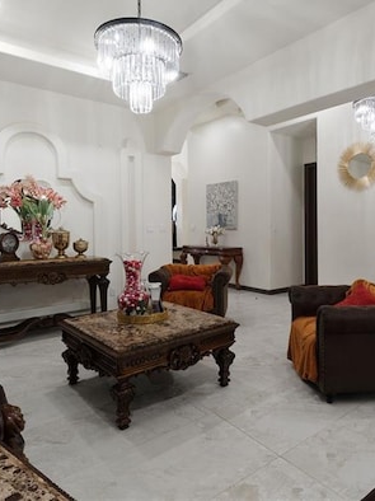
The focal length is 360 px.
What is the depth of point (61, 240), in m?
4.332
